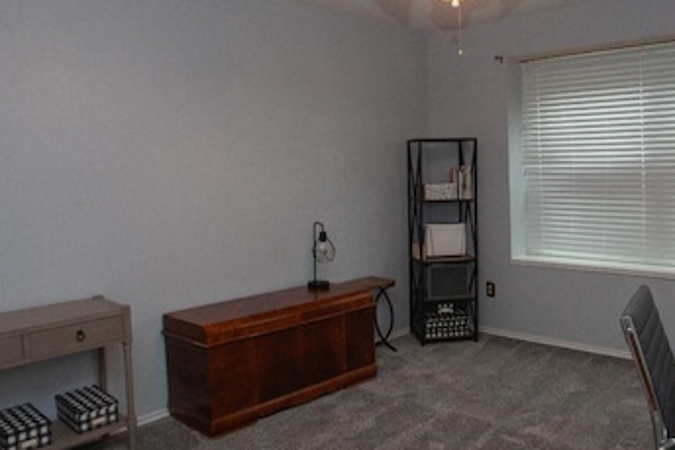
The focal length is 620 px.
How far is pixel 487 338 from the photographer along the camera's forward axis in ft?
15.2

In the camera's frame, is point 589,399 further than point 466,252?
No

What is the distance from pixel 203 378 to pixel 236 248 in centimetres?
85

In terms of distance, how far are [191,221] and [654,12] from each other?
10.1ft

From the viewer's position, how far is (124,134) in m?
3.29

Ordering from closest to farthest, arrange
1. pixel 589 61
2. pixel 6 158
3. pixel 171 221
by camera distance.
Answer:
pixel 6 158
pixel 171 221
pixel 589 61

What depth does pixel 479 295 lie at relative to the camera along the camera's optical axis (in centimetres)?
481

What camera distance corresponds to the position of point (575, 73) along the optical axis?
4.24 meters

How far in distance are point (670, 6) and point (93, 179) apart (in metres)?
3.45

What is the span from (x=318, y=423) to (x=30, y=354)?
1.40 m

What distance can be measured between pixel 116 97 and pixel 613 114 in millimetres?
3132

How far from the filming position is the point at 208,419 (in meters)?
3.21

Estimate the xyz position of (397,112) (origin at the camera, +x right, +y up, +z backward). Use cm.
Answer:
(47, 86, -469)

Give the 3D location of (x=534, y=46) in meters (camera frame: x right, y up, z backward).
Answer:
(1.40, 1.27, -4.26)

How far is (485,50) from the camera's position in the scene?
4.54 meters

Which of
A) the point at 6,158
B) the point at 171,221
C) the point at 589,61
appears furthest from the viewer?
the point at 589,61

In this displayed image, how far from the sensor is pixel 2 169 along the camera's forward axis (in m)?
2.92

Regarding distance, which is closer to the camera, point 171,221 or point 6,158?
point 6,158

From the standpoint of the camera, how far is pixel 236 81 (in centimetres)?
372

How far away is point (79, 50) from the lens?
311cm

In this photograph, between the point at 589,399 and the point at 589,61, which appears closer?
the point at 589,399

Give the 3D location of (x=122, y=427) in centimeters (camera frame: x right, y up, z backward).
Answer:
(-103, -97, -313)

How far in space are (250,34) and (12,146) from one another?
1.48 meters
